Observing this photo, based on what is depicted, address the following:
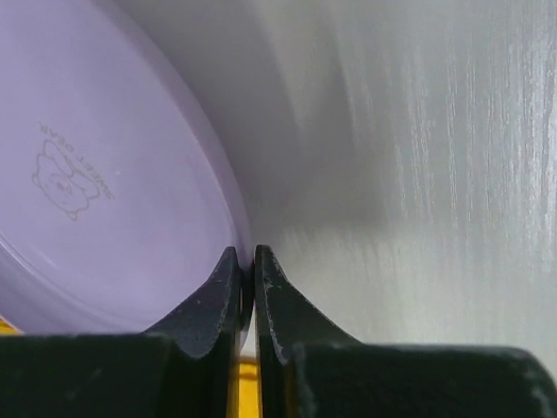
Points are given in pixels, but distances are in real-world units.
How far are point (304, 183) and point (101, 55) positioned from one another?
80 millimetres

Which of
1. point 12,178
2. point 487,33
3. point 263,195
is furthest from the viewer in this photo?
point 12,178

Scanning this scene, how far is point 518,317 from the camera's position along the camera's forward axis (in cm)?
13.8

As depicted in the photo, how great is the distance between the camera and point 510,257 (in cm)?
12.9

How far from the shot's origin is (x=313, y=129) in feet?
0.428

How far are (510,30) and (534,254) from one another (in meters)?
0.065

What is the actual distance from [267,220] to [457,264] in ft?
0.214

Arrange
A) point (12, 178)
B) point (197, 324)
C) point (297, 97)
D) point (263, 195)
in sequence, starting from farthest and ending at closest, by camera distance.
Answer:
point (12, 178) → point (263, 195) → point (297, 97) → point (197, 324)

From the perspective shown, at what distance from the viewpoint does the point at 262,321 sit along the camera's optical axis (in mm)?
85

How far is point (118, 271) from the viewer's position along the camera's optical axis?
0.184 meters

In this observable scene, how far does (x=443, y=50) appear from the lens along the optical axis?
0.356ft

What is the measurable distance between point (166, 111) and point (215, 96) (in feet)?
0.056

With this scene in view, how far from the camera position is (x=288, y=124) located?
0.435 feet

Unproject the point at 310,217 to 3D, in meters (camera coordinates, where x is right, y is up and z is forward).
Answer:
(0.011, -0.003, 0.146)

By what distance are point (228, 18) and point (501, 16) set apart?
7.3 cm

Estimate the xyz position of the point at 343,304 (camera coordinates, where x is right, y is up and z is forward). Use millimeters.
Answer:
(25, -36, 160)

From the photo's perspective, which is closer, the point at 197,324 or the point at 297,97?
the point at 197,324

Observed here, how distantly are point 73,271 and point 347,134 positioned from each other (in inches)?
5.74

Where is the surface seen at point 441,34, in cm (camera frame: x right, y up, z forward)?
(4.2, 4.5, 10.7)

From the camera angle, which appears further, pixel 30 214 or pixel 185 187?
pixel 30 214

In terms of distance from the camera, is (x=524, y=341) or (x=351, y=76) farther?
(x=524, y=341)

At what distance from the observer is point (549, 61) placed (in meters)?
0.102

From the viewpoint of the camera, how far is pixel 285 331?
0.077m
